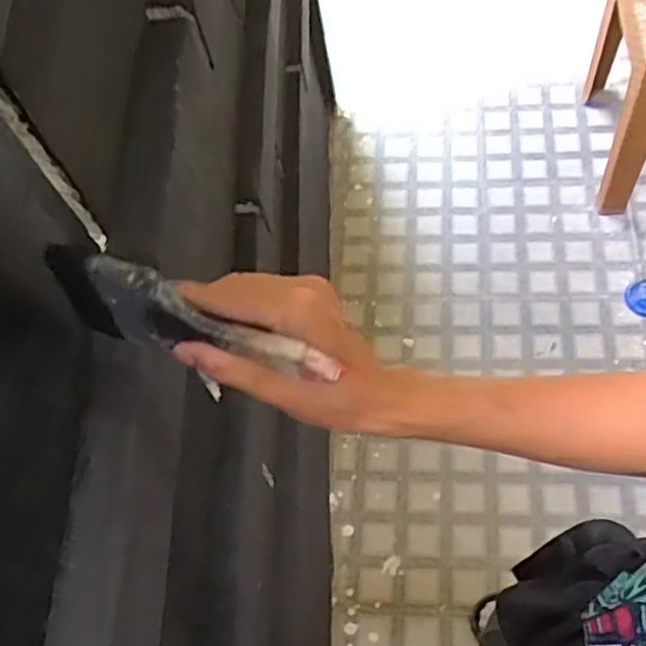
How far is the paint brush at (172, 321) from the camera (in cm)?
41.6
